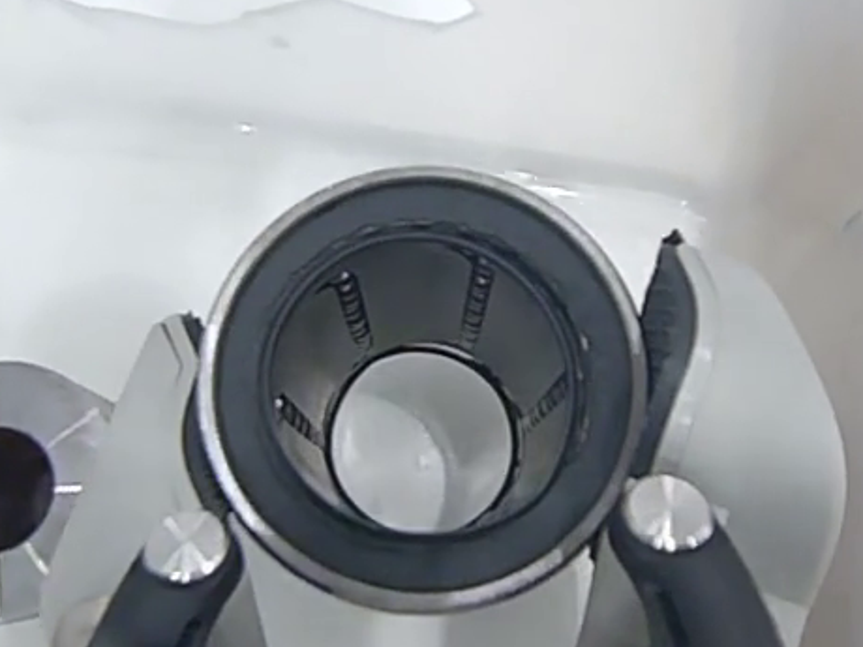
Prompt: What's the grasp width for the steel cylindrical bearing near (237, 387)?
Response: Width-wise, the steel cylindrical bearing near (237, 387) comes in at 5.1 centimetres.

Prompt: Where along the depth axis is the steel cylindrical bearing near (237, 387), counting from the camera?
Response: The camera sees the steel cylindrical bearing near (237, 387) at a depth of 10.5 centimetres.

